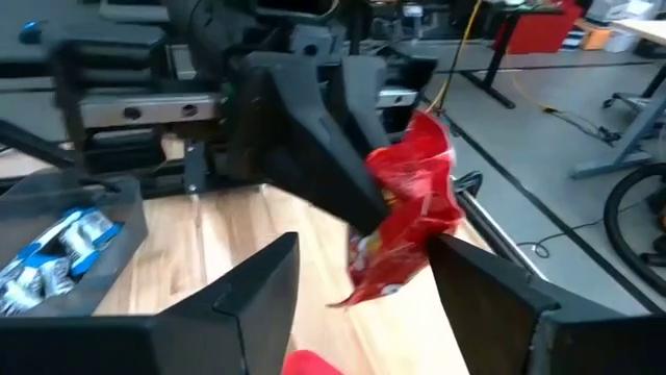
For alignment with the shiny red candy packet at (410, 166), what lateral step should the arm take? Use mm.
Estimate: 14 millimetres right.
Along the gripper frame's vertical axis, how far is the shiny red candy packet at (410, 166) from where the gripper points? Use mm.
About 22 millimetres up.
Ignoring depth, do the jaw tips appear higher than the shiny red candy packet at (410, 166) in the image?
No.
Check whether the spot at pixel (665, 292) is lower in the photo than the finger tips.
Yes.
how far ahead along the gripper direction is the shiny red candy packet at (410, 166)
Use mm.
Something like 14 millimetres.
